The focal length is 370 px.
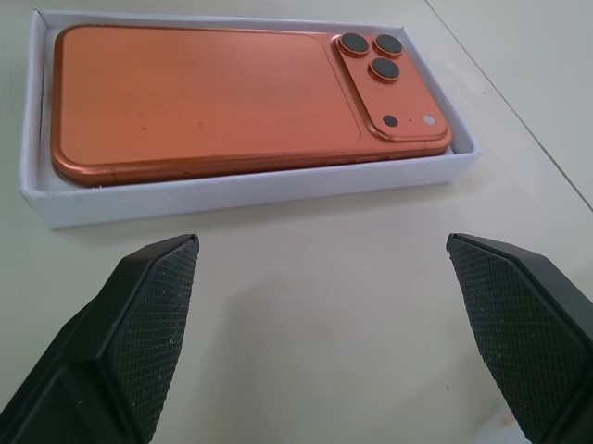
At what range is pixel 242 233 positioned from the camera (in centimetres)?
13.7

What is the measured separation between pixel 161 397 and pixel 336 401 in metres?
0.061

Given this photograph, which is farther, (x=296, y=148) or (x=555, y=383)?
(x=296, y=148)

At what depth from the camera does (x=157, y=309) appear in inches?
2.80

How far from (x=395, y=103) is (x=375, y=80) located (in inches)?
0.67

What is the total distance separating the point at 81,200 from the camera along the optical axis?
0.116 m

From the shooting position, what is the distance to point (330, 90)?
0.171 meters

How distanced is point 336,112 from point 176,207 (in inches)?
3.24

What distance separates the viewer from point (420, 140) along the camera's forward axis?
16.7 cm

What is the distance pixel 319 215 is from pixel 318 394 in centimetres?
6.8

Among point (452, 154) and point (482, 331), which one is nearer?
point (482, 331)

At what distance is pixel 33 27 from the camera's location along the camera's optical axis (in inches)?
5.65

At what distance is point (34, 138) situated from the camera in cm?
12.2

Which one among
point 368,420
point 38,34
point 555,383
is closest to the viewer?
point 555,383

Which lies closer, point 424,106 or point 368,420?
point 368,420

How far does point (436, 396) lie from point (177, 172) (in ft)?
0.373

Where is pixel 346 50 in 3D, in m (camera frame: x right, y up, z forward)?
(0.027, 0.087, 0.184)

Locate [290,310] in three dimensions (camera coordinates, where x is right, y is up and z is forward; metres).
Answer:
(-0.001, -0.031, 0.127)

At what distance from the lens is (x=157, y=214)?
0.132 m

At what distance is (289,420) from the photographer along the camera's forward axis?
10.7 centimetres

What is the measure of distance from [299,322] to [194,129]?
3.14 inches

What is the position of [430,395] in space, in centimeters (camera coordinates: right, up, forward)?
(4.4, -5.5, 11.4)

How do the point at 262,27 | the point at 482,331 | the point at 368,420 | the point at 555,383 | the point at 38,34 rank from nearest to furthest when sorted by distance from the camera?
the point at 555,383 < the point at 482,331 < the point at 368,420 < the point at 38,34 < the point at 262,27
